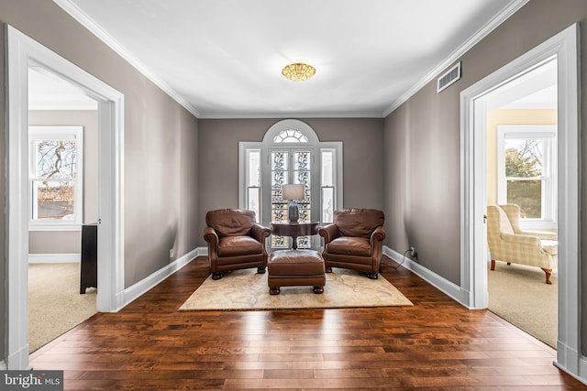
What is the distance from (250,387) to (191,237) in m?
3.98

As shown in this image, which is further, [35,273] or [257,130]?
[257,130]

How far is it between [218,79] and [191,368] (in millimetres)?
3397

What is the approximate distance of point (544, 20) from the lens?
2215mm

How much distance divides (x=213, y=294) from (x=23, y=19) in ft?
9.60

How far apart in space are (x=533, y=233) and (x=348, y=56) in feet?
13.4

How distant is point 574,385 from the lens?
1.89 m

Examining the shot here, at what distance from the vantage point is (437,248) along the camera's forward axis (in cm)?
383

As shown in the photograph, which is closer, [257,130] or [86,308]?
[86,308]

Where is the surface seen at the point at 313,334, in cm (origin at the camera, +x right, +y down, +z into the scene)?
(16, 117, 257)

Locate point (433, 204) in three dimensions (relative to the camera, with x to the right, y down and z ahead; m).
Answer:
(1.80, 0.12, 3.96)

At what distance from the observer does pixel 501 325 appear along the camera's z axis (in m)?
2.74

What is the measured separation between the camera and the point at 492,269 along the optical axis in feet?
15.3

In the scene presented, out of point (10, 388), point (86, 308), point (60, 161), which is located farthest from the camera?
point (60, 161)

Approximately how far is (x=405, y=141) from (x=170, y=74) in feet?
11.6

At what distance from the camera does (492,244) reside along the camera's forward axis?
463 centimetres

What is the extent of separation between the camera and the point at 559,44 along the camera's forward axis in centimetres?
207

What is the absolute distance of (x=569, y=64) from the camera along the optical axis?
78.4 inches

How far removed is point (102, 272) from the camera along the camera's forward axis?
3.10 meters

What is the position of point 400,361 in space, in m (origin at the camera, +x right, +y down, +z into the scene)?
(0.75, 1.17, 2.16)

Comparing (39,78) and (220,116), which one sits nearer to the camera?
(39,78)

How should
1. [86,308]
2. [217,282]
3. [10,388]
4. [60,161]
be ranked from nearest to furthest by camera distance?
[10,388] < [86,308] < [217,282] < [60,161]

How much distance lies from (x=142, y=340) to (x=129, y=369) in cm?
43
